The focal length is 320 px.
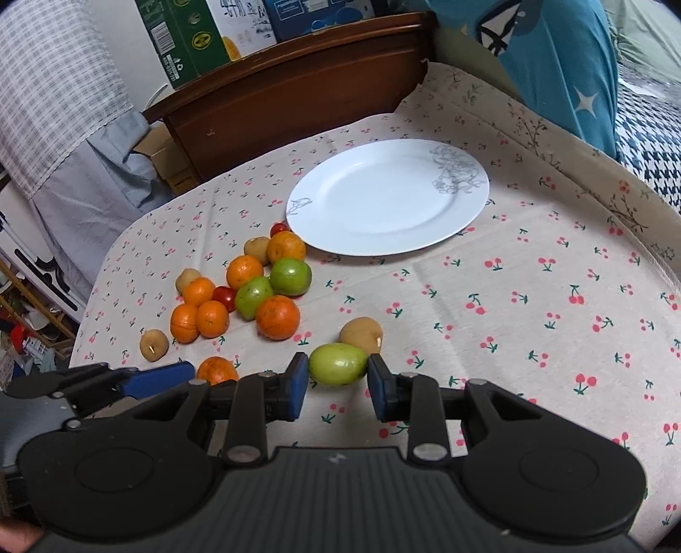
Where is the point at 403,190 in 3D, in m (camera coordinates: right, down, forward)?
(0.067, -0.097, 0.305)

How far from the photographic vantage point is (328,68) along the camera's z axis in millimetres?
401

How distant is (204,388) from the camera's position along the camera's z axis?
0.285 feet

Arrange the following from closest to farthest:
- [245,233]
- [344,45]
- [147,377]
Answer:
[147,377] → [245,233] → [344,45]

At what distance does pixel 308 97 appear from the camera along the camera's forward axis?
1.431 ft

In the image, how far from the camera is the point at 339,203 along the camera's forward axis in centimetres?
31.7

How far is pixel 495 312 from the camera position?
191mm

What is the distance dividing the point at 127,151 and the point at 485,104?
710 mm

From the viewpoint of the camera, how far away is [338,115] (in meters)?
0.462

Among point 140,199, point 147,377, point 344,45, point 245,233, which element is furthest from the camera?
point 140,199

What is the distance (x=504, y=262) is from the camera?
214mm

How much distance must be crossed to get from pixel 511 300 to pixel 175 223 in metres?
0.433

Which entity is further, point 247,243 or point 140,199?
point 140,199

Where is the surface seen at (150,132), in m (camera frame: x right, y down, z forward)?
(-0.503, -0.415, 0.671)

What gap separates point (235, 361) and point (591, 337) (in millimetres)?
253

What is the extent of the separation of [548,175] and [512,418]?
0.844ft

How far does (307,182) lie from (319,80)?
213 mm

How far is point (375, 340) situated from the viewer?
185 mm

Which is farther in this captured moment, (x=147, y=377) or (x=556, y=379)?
(x=147, y=377)

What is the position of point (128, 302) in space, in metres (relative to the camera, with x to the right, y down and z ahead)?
(-0.254, 0.020, 0.327)

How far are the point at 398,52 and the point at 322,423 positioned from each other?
49.6cm

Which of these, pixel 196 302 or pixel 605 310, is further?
pixel 196 302

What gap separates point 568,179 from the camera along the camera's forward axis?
211mm
